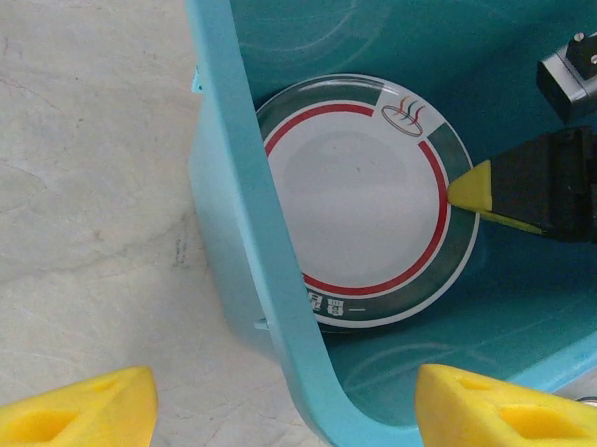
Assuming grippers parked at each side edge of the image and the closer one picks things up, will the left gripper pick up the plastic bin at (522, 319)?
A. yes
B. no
B.
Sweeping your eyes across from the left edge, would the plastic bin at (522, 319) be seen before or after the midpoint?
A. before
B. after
B.
